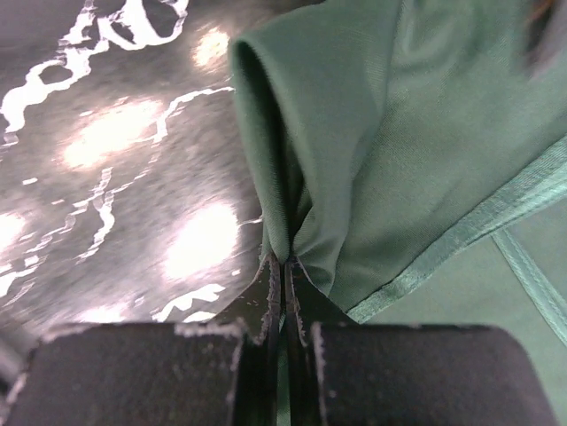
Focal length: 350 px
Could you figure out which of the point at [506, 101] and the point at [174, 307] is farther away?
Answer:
the point at [174, 307]
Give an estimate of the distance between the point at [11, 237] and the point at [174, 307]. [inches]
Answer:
3.0 inches
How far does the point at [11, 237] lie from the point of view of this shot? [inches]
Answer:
Maybe 5.9 inches.
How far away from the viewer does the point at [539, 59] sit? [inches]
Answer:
Estimated at 5.2 inches.
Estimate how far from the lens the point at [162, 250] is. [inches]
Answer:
Maybe 6.0 inches.
